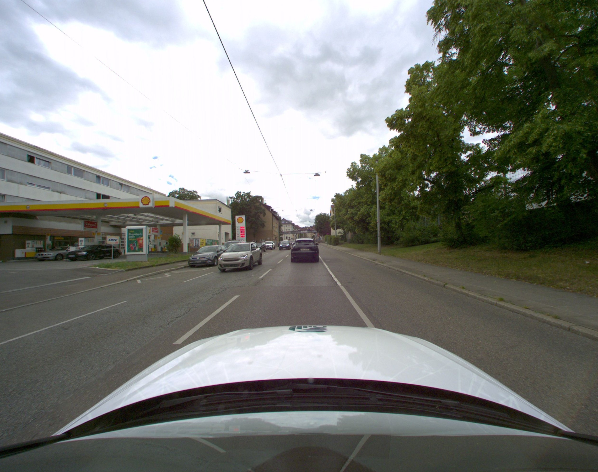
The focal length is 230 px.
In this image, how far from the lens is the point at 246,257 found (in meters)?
12.8

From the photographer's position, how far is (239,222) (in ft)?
138

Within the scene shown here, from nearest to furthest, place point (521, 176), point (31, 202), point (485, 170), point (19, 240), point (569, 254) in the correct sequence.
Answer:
point (569, 254), point (521, 176), point (485, 170), point (31, 202), point (19, 240)

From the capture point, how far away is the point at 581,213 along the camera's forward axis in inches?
336

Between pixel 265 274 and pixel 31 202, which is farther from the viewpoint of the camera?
pixel 31 202

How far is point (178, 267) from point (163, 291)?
7.78m

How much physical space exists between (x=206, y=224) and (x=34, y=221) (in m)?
18.5

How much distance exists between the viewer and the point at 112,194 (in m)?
38.0

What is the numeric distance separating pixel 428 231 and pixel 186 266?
65.7ft

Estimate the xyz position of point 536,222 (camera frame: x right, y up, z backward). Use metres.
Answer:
(10.00, 0.57, -9.54)

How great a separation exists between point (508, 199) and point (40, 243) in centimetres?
4049

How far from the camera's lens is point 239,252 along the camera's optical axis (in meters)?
13.0

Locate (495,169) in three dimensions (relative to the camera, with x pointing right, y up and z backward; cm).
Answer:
(794, 267, -920)

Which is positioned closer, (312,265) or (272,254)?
(312,265)

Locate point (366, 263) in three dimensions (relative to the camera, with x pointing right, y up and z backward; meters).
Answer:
(4.27, -1.72, -14.56)

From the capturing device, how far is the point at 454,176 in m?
12.5

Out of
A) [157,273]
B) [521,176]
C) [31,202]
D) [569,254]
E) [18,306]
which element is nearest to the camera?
[18,306]

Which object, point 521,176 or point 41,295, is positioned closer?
point 41,295

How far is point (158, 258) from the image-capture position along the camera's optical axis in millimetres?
19434

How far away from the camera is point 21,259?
23939 millimetres

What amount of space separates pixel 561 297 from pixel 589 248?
5386mm

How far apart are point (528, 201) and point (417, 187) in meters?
5.19

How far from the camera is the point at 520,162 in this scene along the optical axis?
616 centimetres
